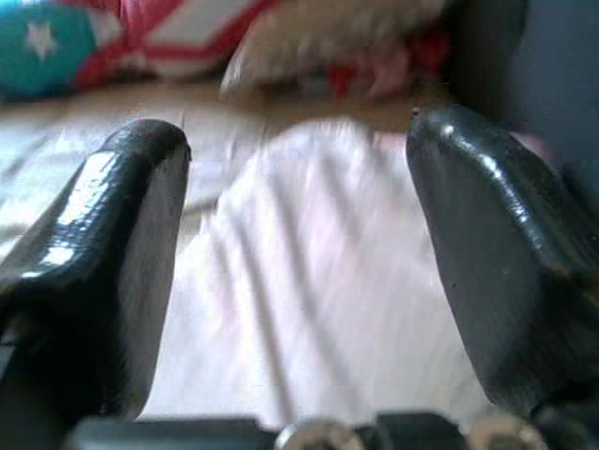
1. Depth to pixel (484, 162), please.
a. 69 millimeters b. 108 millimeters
a
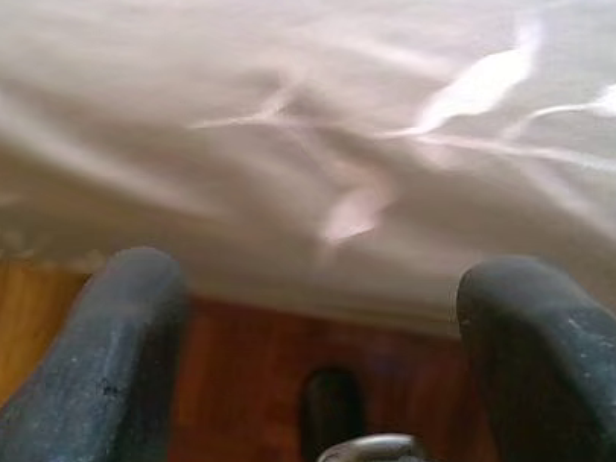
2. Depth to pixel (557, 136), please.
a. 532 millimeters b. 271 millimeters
b
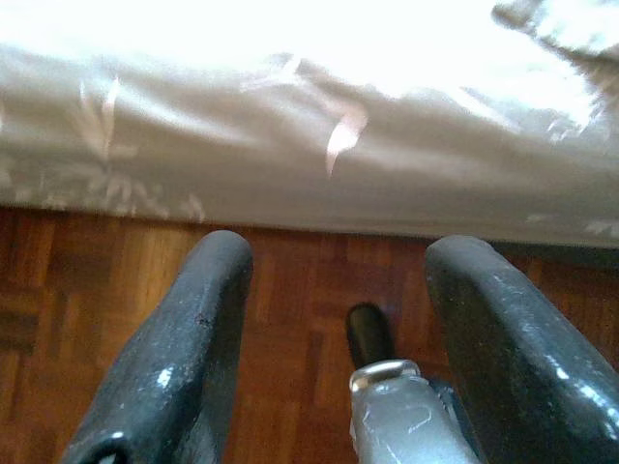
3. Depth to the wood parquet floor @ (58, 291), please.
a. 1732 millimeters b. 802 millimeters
b
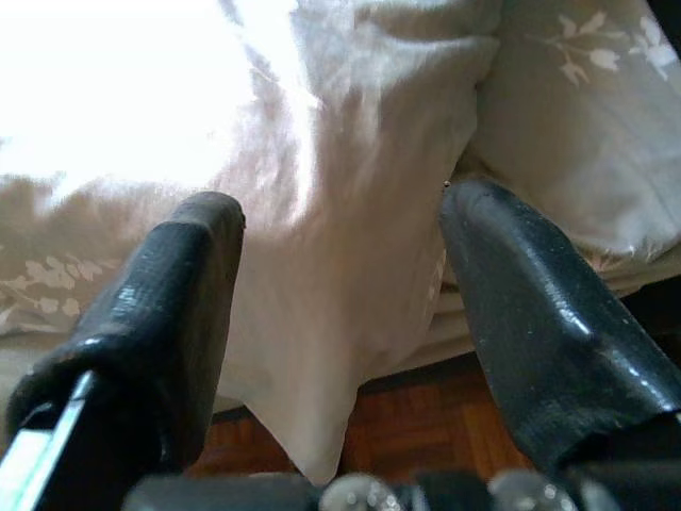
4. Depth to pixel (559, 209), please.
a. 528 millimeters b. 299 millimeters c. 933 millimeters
b
